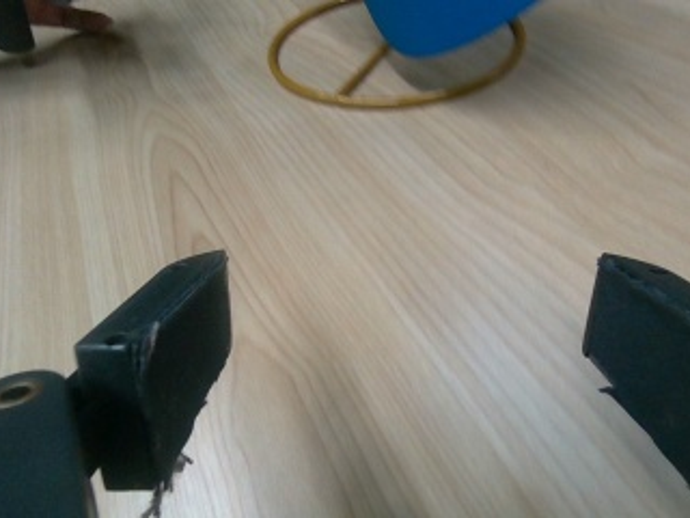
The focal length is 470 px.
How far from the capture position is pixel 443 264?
17.3cm

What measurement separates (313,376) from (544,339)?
75 millimetres

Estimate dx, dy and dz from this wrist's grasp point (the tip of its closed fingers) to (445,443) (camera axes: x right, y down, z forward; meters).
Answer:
(0.015, 0.045, 0.018)

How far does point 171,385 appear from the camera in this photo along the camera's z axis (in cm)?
7.3

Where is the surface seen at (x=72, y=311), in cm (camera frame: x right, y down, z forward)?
(-10.3, 2.0, 18.1)

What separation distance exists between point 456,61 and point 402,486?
23.4 cm

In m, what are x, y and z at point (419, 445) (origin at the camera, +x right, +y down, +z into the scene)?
(0.021, 0.052, 0.131)

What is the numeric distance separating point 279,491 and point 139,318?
0.262 feet

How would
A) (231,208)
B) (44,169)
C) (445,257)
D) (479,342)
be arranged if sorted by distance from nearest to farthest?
(479,342) → (445,257) → (231,208) → (44,169)

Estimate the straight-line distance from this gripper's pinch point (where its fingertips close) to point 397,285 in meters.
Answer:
0.057

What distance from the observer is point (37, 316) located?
7.15 inches

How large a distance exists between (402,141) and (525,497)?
0.161 meters

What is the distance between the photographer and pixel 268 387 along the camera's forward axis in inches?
5.87

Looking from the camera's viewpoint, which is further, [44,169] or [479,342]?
[44,169]

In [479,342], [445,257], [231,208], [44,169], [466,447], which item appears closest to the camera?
[466,447]

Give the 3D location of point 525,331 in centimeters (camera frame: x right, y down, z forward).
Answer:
(5.9, 2.3, 15.0)

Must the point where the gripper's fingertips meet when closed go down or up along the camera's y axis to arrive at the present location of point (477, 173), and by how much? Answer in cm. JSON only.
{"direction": "up", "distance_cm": 4.4}

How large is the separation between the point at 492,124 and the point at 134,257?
0.174 metres

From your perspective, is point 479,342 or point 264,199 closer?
point 479,342

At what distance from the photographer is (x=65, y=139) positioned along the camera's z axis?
0.267 meters

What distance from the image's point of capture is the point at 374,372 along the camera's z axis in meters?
0.148

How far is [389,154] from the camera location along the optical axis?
0.724ft

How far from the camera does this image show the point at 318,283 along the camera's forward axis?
0.572 ft

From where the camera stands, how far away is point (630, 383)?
0.271ft

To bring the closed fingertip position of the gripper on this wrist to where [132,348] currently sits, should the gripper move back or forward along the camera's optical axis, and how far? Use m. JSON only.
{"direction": "back", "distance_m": 0.048}

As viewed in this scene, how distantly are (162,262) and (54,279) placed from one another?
1.77 inches

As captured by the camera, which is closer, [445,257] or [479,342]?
[479,342]
